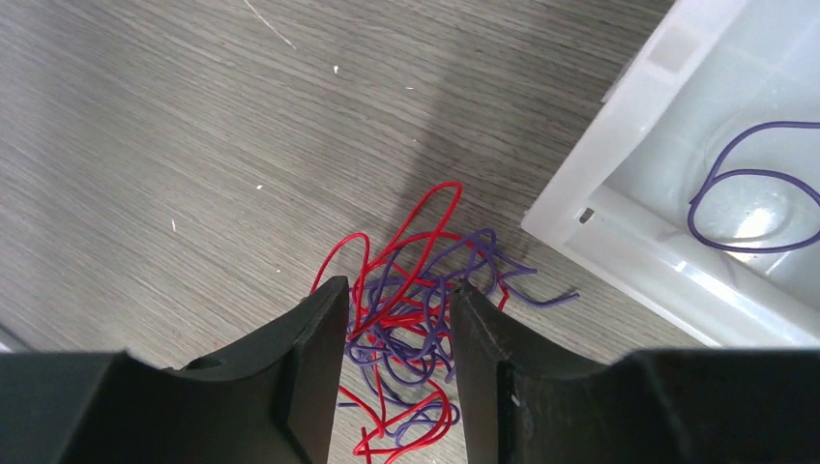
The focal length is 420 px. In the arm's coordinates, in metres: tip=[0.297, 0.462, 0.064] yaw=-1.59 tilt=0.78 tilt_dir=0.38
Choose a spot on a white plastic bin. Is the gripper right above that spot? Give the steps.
White plastic bin: at (721, 76)
Spot straight below the gripper: (433, 261)
Gap right in the image ≈ 0.102 m
Gap up in the image ≈ 0.071 m
Image right, in the arm's axes = (cos(yaw), sin(yaw)) = (cos(-1.59), sin(-1.59)) = (-0.019, -1.000)
Image up, in the arm's axes = (-sin(yaw), cos(yaw)) = (1.000, -0.019)
Move = gap right × image right + gap up × image up = 0.102 × (-0.019, -1.000) + 0.071 × (1.000, -0.019) = (0.069, -0.103) m
Target = tip + move = (0.297, 0.462) + (0.069, -0.103) = (0.366, 0.359) m
Length of the move = √(0.069² + (-0.103)²) = 0.124 m
Lined up (within 0.02 m)? 0.124 ≥ 0.02, so no
